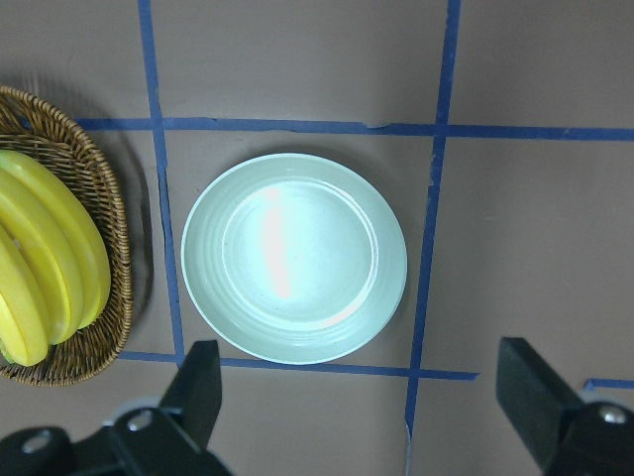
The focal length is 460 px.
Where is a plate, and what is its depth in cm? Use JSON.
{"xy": [293, 257], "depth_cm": 41.8}
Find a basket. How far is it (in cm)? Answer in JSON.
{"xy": [36, 129], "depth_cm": 39.2}
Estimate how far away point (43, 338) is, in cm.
35.8
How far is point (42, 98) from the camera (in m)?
0.393
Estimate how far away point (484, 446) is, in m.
0.484
